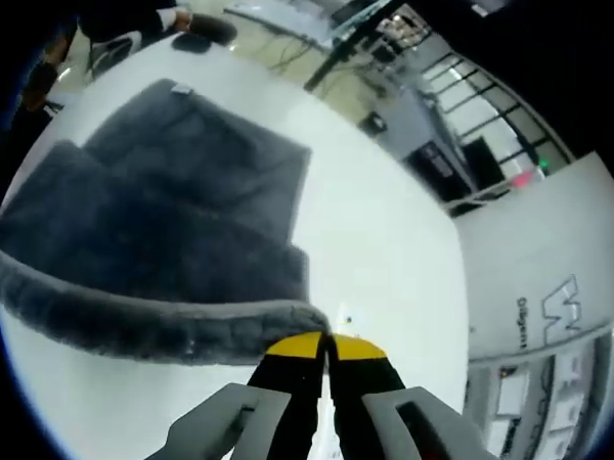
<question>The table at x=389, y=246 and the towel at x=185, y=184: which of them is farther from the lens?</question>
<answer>table</answer>
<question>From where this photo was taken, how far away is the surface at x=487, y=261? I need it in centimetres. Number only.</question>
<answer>174</answer>
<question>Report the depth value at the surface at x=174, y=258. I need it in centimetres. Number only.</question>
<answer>19</answer>
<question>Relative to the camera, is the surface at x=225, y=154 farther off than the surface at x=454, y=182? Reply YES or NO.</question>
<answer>NO</answer>
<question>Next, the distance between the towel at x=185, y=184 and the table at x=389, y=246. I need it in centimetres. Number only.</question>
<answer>37</answer>
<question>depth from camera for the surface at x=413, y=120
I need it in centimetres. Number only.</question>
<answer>182</answer>
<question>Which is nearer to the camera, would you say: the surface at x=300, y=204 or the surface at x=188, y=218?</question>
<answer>surface at x=188, y=218</answer>
